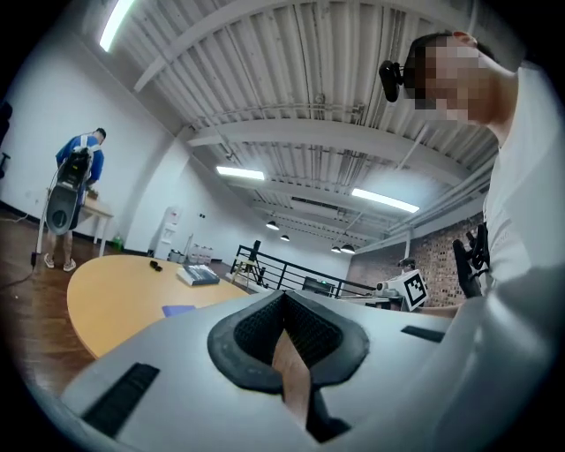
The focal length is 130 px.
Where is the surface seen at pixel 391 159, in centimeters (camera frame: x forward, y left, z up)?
(138.2, -144.0, 89.6)

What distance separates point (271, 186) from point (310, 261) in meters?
3.50

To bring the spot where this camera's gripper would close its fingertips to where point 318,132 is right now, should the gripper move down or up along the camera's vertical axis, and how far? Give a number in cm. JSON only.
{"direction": "up", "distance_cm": 128.5}

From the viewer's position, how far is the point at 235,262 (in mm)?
3728

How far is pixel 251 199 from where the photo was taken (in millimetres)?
5567

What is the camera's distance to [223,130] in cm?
201.3

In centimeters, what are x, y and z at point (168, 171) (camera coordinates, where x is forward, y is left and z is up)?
(218.9, 244.7, 116.1)

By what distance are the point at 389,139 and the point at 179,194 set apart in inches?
169.21

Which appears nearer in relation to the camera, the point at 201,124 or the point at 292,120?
the point at 292,120

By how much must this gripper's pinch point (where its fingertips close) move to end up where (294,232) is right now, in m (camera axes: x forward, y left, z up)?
(5.848, -0.478, -0.232)

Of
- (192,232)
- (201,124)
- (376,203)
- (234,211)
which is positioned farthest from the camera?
(234,211)

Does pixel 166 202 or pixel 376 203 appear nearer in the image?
pixel 166 202

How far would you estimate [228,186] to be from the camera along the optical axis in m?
4.36

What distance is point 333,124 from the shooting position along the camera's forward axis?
1.51 meters

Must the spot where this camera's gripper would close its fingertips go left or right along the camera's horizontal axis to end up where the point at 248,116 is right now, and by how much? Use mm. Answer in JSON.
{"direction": "left", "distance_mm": 603}

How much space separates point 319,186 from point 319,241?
2935mm

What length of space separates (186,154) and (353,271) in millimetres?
6996

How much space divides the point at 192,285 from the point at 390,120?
265.9 cm

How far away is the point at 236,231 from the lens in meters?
5.41

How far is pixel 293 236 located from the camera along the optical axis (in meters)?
5.95

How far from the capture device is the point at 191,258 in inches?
131.92

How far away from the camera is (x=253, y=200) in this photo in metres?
5.57

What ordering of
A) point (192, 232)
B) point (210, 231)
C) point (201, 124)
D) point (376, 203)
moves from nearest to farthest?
point (201, 124), point (376, 203), point (192, 232), point (210, 231)

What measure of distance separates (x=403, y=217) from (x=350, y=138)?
2617mm

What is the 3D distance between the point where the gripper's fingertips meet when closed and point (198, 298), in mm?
738

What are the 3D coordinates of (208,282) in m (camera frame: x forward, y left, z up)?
(0.818, 0.520, -0.389)

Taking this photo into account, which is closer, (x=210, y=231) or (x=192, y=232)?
(x=192, y=232)
